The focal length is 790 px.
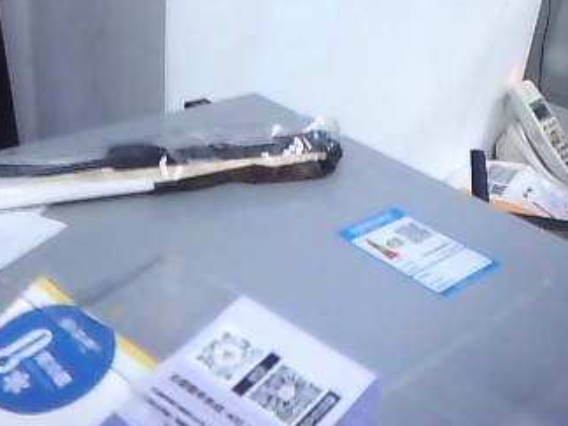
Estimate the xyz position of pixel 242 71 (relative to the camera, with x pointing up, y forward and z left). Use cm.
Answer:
(11.8, 66.2, 3.4)

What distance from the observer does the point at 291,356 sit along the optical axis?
0.19 meters

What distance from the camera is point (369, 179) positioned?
1.406ft

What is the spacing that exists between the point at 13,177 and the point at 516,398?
0.24 meters

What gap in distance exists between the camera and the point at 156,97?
2.043ft

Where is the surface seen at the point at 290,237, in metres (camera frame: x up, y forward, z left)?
(-0.011, 0.368, -0.003)

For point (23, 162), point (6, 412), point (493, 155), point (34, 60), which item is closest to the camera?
point (6, 412)

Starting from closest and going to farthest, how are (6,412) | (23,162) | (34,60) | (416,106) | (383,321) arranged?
(6,412)
(383,321)
(23,162)
(34,60)
(416,106)

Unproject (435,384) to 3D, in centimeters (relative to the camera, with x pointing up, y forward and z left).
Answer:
(-6.2, 28.7, -5.5)

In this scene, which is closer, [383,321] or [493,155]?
[383,321]

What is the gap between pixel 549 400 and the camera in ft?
0.93

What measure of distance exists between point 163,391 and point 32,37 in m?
0.61

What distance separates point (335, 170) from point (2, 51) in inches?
9.92

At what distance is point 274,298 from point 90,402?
0.15 m

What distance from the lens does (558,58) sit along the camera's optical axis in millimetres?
1180

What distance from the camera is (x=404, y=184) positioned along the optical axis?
428 millimetres

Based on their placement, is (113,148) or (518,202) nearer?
(113,148)

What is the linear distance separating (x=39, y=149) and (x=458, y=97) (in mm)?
636

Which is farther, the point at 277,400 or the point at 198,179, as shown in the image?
the point at 198,179

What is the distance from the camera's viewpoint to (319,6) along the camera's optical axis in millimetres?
696

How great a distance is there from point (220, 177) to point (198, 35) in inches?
9.65

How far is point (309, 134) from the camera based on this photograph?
1.393 feet

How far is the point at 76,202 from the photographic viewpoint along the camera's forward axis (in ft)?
1.24
